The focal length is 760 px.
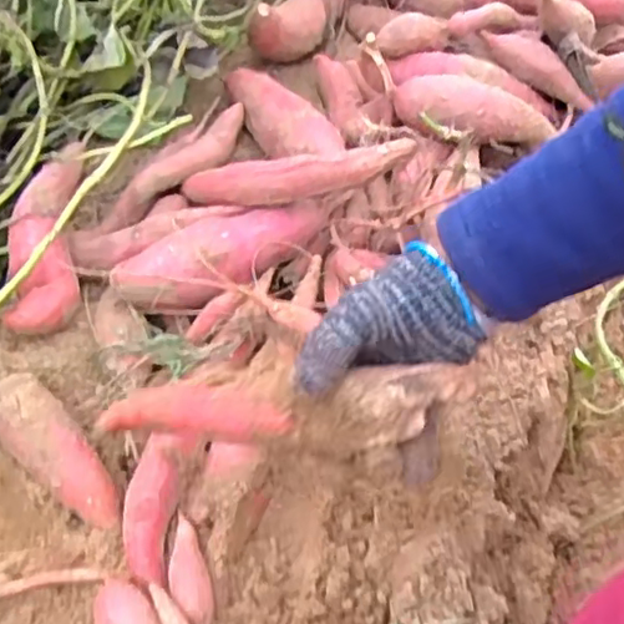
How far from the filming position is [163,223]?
658mm

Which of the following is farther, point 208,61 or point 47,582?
point 208,61

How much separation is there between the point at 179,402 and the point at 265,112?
1.317 ft

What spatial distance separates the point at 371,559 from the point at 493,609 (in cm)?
8.7

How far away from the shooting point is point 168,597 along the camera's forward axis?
1.711 ft

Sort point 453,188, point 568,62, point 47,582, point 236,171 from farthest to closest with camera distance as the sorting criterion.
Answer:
1. point 568,62
2. point 236,171
3. point 453,188
4. point 47,582

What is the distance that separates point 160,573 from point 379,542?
154 mm

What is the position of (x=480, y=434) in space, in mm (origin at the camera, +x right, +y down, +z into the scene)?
(125, 90, 570)

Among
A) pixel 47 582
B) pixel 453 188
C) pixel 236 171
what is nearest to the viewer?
pixel 47 582

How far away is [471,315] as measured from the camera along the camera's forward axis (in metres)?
0.426

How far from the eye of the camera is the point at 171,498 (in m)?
0.558

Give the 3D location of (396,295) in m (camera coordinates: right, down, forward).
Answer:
(0.046, -0.009, 0.416)

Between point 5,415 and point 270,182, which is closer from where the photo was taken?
point 5,415

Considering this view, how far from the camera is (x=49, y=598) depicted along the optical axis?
1.802 feet

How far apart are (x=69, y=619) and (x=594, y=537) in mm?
400

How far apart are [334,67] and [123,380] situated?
17.56 inches

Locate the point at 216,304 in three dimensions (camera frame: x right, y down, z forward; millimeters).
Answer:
(-77, -6, 618)

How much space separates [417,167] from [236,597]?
342 millimetres

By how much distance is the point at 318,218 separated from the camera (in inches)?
25.87

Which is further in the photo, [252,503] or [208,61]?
[208,61]

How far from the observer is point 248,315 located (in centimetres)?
61.6

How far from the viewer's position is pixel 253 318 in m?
0.615

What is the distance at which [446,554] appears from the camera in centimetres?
50.8
